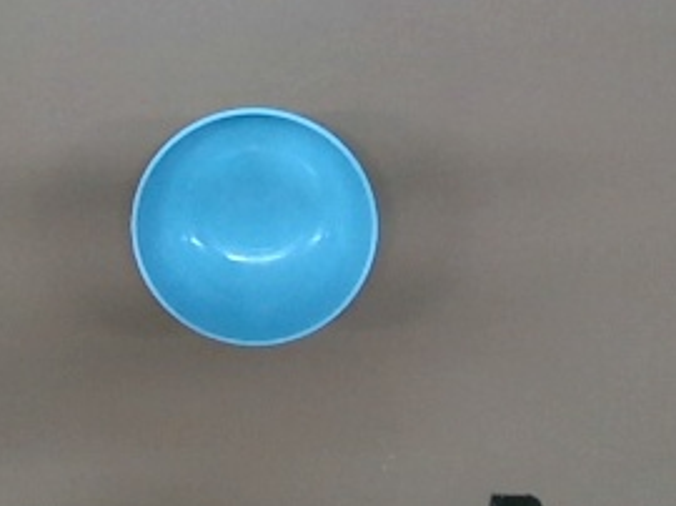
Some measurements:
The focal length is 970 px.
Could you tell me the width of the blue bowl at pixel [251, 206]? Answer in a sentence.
I'd put it at 13.8 cm.

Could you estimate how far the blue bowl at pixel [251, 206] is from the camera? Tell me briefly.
Maybe 57.6 cm.

